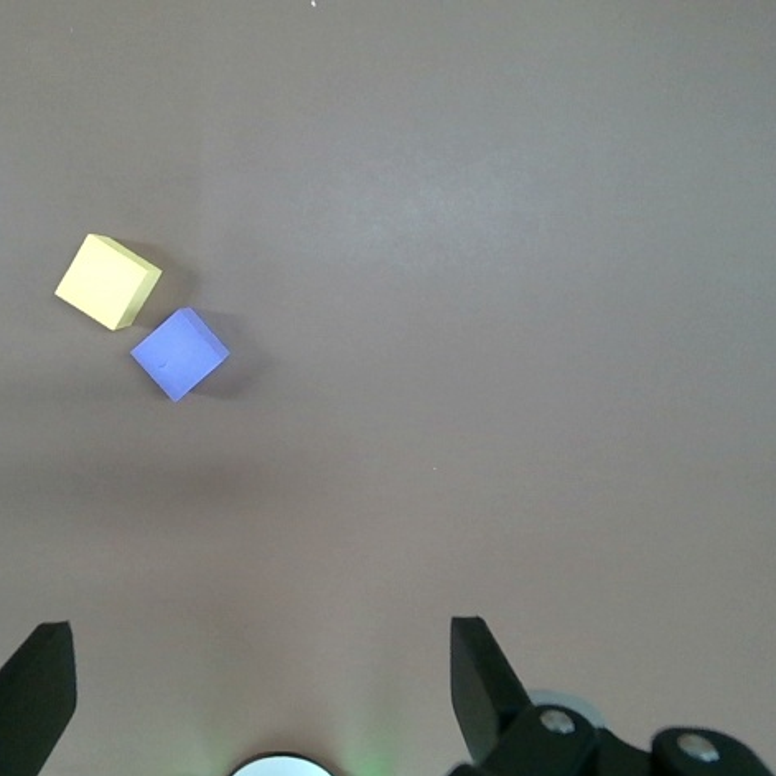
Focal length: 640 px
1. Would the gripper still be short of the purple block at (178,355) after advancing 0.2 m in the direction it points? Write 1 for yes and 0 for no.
1
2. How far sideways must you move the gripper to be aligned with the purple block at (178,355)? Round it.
10 cm to the left.
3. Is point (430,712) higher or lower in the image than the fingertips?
Lower.
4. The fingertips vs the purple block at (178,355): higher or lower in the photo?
Lower.
